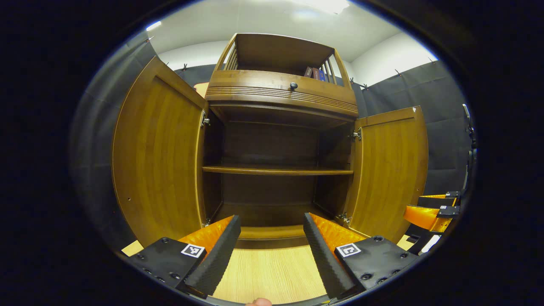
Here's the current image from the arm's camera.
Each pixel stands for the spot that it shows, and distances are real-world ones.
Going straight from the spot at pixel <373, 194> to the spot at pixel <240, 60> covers 1124 mm.
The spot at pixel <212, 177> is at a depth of 548 mm.
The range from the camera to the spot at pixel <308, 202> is 832 mm.
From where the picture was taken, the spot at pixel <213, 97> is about 373 mm away.
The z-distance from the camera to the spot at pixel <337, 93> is 440 mm.
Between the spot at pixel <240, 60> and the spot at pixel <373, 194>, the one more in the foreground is the spot at pixel <373, 194>.
